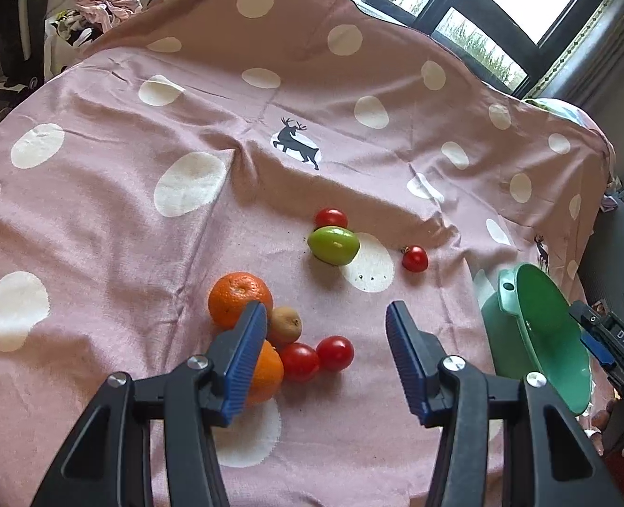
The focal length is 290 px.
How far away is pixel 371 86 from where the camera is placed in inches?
17.76

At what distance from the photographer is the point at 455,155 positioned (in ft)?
1.626

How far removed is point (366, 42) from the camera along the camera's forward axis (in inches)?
16.99

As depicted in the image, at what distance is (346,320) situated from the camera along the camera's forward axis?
0.779 feet

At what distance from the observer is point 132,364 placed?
0.422 ft

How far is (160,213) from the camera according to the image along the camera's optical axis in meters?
0.204

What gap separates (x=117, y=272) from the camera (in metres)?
0.172

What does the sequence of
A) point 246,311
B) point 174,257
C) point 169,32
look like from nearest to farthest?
point 246,311 < point 174,257 < point 169,32

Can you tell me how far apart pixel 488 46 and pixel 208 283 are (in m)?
1.536

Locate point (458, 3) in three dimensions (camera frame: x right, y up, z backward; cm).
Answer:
(58.2, 101.2, -71.8)

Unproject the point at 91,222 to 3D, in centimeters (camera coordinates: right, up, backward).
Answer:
(-17.9, 2.1, -18.2)

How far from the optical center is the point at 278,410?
0.569 ft

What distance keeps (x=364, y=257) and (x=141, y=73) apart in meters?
0.387

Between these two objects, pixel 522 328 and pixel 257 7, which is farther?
pixel 257 7

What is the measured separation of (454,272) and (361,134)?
0.257 m

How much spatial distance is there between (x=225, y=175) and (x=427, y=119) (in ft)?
1.414

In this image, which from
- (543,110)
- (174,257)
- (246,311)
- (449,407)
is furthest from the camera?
(543,110)

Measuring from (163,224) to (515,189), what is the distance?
0.664 metres

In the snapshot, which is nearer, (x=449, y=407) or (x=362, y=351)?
(x=449, y=407)

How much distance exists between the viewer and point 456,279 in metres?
0.292

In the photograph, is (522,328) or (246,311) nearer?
(246,311)

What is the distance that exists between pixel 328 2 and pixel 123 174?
0.471 metres

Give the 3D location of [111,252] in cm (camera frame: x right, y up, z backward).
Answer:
(-15.2, -0.2, -18.0)
